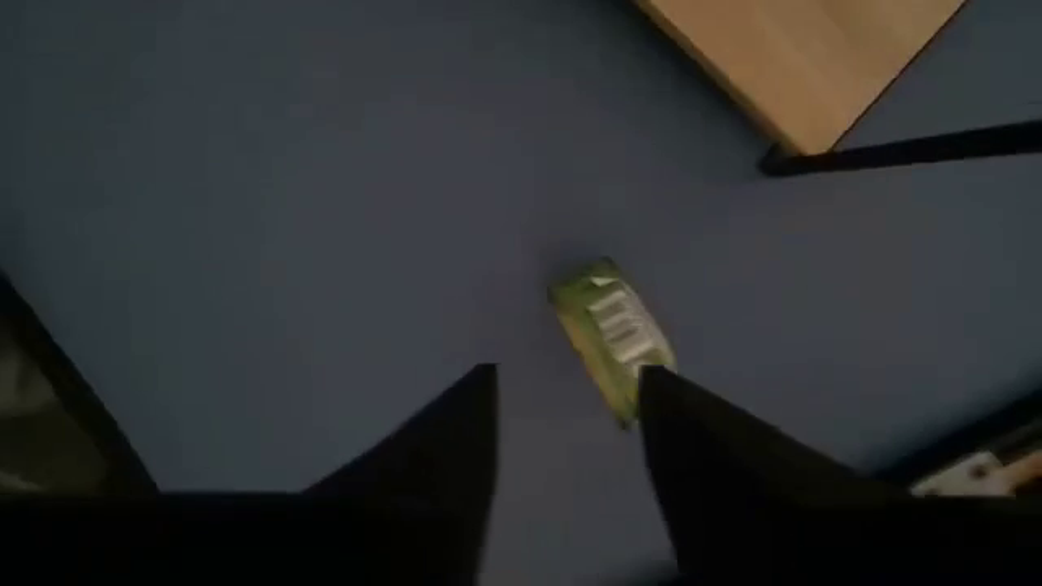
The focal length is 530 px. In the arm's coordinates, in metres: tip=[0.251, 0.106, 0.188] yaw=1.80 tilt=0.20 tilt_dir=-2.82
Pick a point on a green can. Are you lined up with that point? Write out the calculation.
Green can: at (608, 339)
Where the gripper would land: (553, 287)
Gap right in the picture ~ 0.022 m
Gap up in the picture ~ -0.019 m
Picture right, in the arm's axes = (cos(yaw), sin(yaw)) = (cos(1.80), sin(1.80)) = (-0.227, 0.974)
Picture up, in the arm's axes = (-sin(yaw), cos(yaw)) = (-0.974, -0.227)
Move = gap right * picture right + gap up * picture up = 0.022 * (-0.227, 0.974) + (-0.019) * (-0.974, -0.227) = (0.014, 0.026) m
Goal = tip + move = (0.251, 0.106) + (0.014, 0.026) = (0.265, 0.132) m
Length of the move = sqrt(0.014**2 + 0.026**2) = 0.030 m
Lined up (within 0.02 m)? 0.030 >= 0.02, so no
